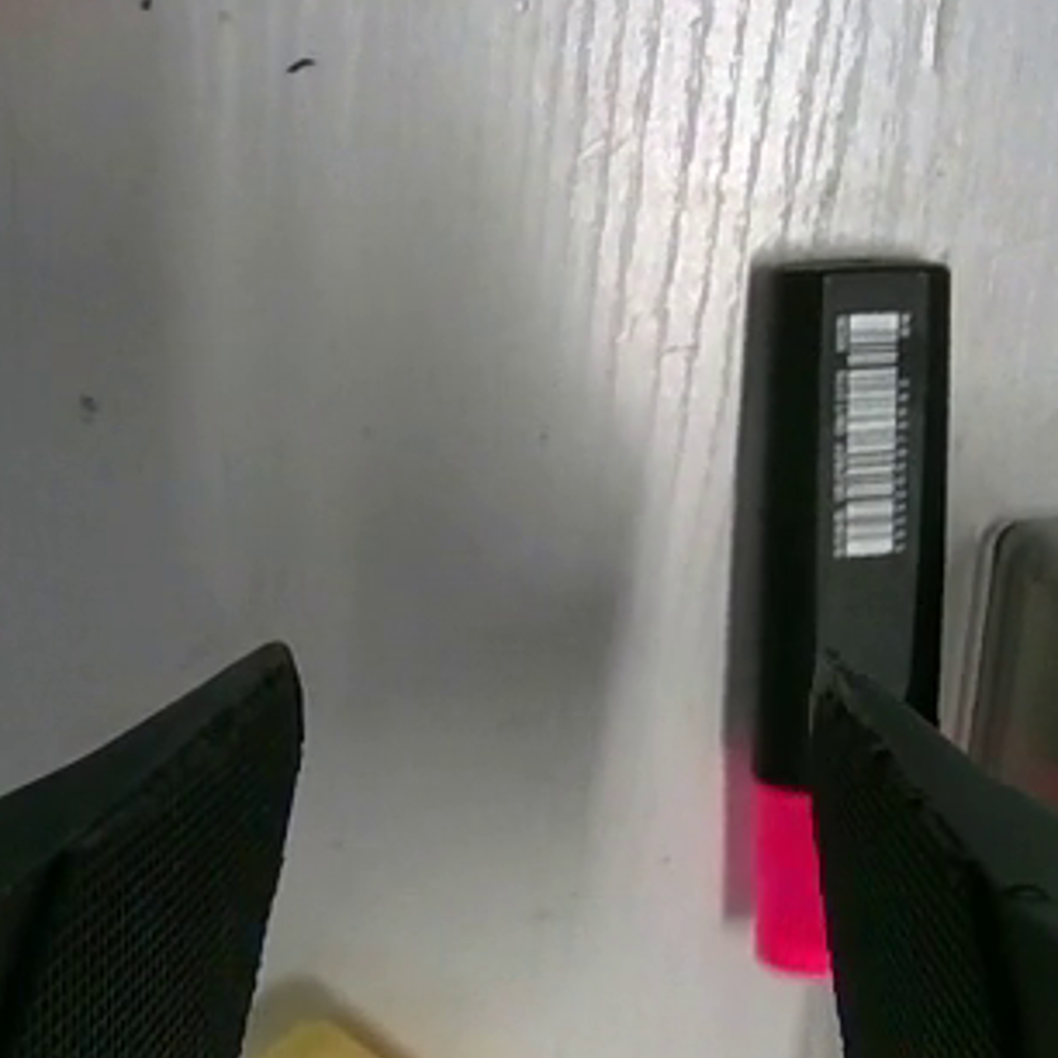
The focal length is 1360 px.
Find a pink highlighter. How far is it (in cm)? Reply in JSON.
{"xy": [848, 350], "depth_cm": 17.6}
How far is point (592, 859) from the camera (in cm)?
20.8
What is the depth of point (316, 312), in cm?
17.5
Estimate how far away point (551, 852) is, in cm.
20.6
